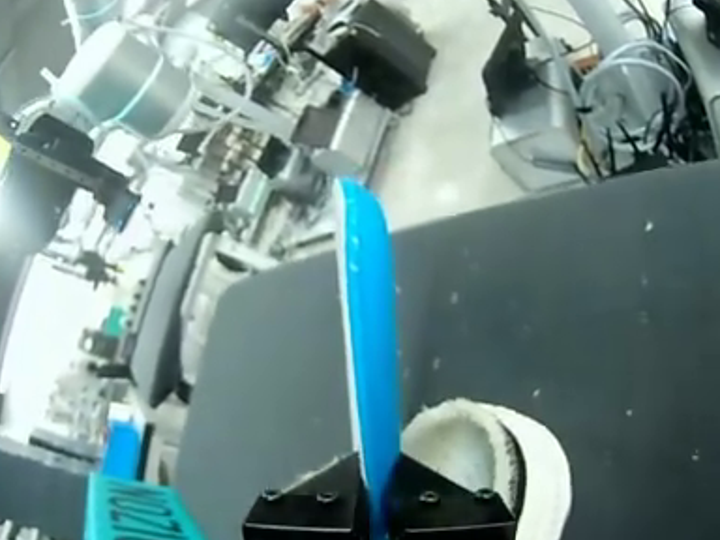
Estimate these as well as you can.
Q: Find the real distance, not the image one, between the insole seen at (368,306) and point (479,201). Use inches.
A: 52.4 in
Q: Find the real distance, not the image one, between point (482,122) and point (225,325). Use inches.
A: 53.2 in
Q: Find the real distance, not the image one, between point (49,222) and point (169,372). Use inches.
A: 39.8 in
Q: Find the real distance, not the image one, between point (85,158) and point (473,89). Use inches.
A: 69.9 in
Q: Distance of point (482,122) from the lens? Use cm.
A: 151.7 cm
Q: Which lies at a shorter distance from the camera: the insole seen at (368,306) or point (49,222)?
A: the insole seen at (368,306)
